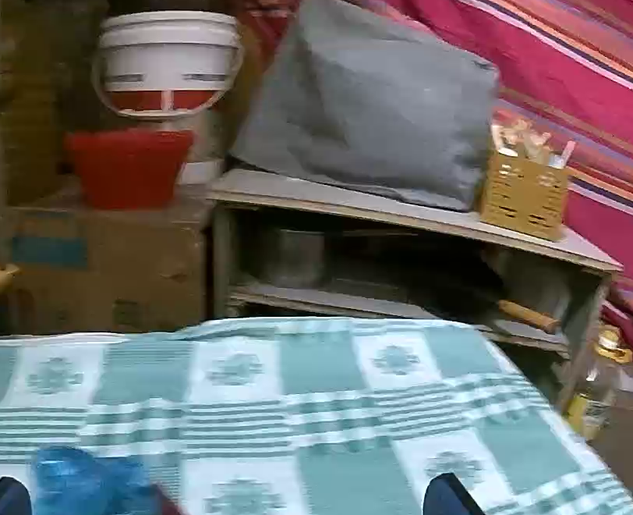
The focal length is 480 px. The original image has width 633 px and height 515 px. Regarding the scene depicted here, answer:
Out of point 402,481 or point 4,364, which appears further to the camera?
point 4,364

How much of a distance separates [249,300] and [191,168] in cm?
30.2

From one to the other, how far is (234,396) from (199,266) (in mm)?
345

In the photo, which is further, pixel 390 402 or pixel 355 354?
pixel 355 354

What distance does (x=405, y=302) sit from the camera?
3.071 ft

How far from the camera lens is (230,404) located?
364mm

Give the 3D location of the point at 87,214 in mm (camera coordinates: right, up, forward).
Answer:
(-353, 78, 697)

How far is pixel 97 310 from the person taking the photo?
0.722m

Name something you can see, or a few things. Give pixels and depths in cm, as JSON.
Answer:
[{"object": "crumpled blue wrapper", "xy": [90, 488], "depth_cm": 17.6}]

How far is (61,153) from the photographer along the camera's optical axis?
2.906 ft

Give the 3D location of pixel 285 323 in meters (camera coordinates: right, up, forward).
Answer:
(-0.030, -0.064, 0.464)

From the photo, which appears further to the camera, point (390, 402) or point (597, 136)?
point (597, 136)

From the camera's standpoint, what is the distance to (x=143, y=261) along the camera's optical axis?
69.6 cm

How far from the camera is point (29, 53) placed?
2.413ft

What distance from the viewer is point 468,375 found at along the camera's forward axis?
449mm

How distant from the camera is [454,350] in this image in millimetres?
492

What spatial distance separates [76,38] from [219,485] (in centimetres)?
102.9

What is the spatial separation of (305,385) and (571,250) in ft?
2.044
